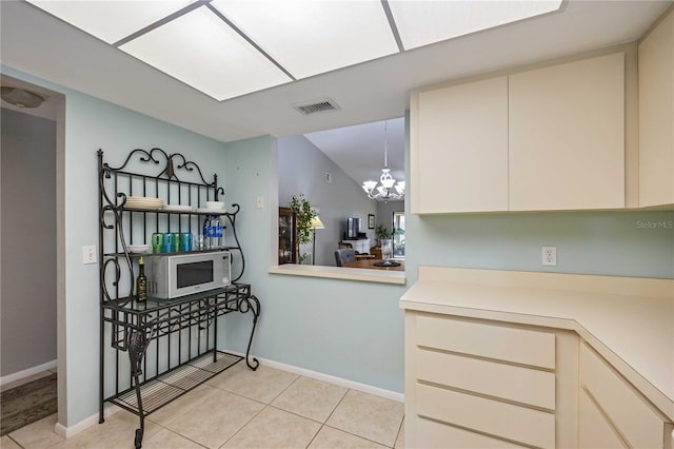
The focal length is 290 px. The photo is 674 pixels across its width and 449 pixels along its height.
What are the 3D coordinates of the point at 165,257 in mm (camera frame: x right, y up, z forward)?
(-1142, -221, 1934)

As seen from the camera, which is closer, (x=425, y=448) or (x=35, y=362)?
(x=425, y=448)

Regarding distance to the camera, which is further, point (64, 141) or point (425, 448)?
point (64, 141)

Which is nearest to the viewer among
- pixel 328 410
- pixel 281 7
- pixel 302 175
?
pixel 281 7

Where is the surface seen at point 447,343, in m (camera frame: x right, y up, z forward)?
(0.51, -0.55, 1.35)

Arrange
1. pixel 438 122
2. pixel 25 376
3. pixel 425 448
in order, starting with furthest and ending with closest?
pixel 25 376, pixel 438 122, pixel 425 448

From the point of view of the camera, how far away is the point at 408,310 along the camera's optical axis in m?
1.45

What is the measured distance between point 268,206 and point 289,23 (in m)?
1.62

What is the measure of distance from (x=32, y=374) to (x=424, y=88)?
371cm

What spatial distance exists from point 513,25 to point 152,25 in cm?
152

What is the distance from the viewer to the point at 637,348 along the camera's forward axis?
92 cm

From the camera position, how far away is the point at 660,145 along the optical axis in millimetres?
1161

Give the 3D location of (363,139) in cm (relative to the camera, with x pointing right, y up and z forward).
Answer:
(51, 161, 550)

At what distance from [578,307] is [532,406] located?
48 cm

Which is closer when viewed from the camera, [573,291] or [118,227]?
[573,291]

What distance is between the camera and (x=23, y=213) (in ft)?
7.71

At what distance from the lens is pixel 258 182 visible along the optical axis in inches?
106

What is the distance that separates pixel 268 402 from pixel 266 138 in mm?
2135

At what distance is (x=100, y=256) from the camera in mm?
1868

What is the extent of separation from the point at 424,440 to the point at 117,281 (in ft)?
6.94

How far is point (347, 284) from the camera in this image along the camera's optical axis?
7.43ft

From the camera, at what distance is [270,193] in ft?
8.62

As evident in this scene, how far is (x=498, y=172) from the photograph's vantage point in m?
1.54
